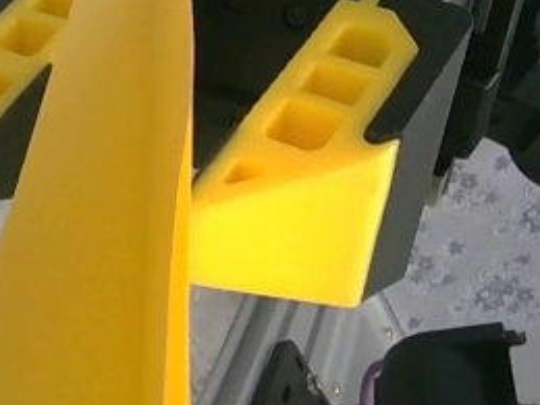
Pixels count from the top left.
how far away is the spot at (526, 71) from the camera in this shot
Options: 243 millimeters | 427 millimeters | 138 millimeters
243 millimeters
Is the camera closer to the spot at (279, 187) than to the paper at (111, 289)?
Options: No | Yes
No
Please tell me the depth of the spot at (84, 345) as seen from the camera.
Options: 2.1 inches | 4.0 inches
4.0 inches
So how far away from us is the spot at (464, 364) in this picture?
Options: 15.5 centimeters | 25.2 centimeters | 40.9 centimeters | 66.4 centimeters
40.9 centimeters
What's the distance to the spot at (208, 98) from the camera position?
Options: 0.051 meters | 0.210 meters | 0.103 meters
0.210 meters
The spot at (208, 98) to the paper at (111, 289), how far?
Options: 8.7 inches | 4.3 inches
4.3 inches
